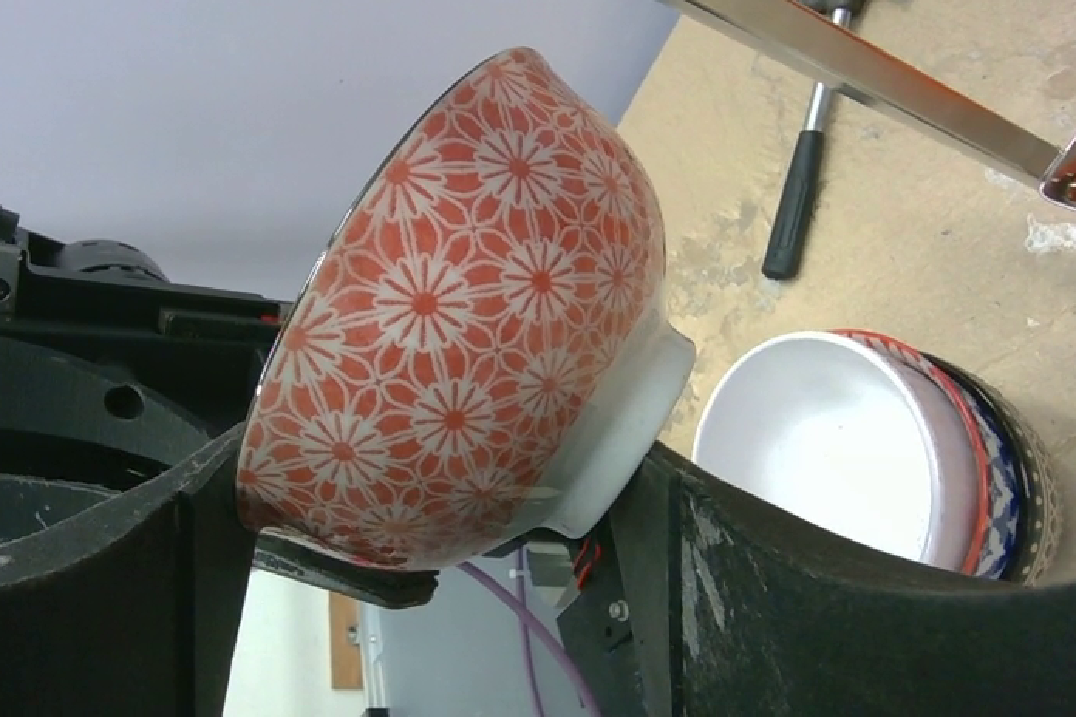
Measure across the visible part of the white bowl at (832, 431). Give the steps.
True size ≈ 9.9 cm
Edge pixels: (722, 379), (977, 502)
Size in pixels = √((977 − 722)² + (502 − 379)²) = 283 px
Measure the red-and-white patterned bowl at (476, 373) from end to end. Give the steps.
True size ≈ 8.2 cm
Edge pixels: (361, 563), (615, 131)
Size in pixels = √((615 − 361)² + (563 − 131)²) = 501 px
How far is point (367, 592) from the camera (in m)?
0.152
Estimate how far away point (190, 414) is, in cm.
16.2
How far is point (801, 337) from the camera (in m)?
0.244
